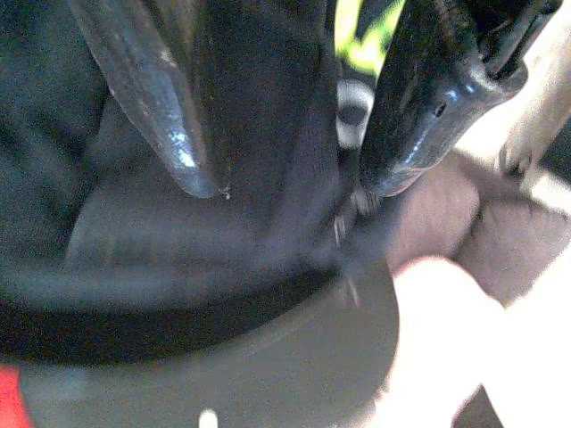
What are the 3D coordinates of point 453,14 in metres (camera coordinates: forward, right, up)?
(0.059, 0.028, 0.034)

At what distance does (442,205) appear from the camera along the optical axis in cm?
74.8

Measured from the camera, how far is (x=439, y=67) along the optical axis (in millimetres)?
61

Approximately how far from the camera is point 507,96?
0.060 meters

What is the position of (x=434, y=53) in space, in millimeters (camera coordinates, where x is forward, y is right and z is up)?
(61, 26, 28)

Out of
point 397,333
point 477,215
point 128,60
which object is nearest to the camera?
point 128,60

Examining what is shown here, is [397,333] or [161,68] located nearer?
[161,68]

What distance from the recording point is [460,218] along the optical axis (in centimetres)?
76.4

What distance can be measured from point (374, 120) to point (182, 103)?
0.046 metres

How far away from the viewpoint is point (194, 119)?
0.065 m

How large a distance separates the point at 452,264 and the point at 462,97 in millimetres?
798

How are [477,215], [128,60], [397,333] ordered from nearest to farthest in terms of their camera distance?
[128,60] → [397,333] → [477,215]

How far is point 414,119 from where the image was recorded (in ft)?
0.220

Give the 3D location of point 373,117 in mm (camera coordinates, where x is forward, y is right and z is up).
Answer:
(87, 21, 24)

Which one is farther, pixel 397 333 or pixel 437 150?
pixel 397 333

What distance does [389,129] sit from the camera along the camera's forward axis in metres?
0.077

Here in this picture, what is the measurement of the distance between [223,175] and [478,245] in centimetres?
82.0

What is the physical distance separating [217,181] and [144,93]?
3.1 centimetres

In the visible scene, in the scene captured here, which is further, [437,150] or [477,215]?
[477,215]

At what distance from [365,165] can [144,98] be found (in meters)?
0.059

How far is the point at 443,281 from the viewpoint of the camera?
71.7cm

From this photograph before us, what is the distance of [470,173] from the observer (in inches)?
33.35
